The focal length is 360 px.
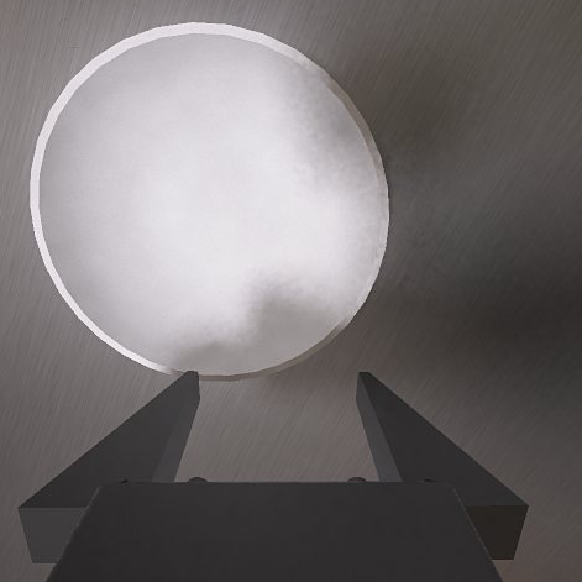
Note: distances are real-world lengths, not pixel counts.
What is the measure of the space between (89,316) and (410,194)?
0.156 m

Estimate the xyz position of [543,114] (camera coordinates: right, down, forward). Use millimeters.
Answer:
(119, -83, 170)

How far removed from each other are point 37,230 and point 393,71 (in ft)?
0.533

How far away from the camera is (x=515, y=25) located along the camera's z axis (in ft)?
0.516

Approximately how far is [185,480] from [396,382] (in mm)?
142

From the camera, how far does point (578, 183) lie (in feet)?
0.593

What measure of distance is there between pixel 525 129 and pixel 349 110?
103 mm

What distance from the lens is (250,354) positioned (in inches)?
6.57

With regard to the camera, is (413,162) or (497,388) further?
(497,388)

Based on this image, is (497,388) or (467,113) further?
(497,388)

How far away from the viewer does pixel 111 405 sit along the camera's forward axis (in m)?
0.210

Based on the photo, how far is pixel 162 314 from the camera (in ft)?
0.562

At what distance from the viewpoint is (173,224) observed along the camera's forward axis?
17.5cm

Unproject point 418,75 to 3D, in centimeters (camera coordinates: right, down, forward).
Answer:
(5.8, -9.7, 16.2)

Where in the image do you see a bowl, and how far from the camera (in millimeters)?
(209, 202), 172 millimeters

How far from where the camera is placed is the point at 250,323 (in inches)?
7.00

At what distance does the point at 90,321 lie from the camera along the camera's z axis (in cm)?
14.7
